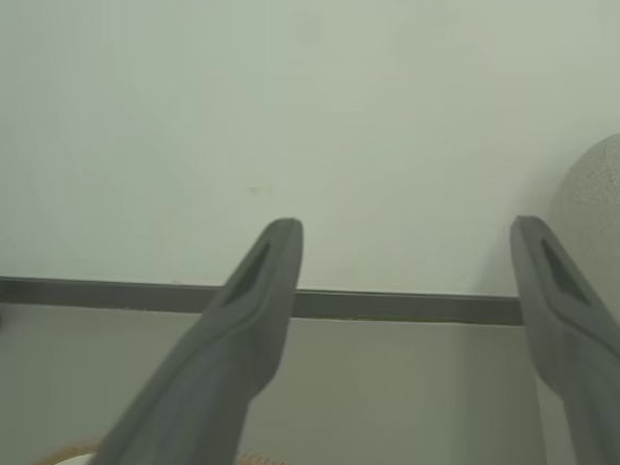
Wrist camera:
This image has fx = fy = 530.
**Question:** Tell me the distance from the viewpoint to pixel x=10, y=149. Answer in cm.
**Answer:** 72.8

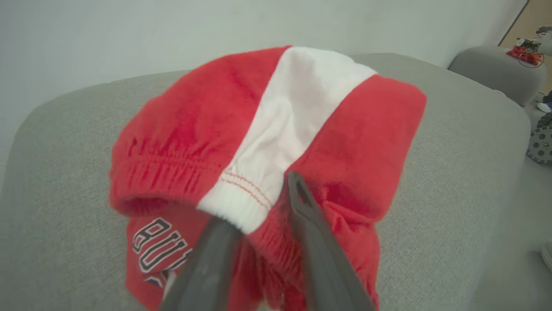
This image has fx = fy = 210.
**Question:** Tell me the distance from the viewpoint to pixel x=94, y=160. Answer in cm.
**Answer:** 16.8

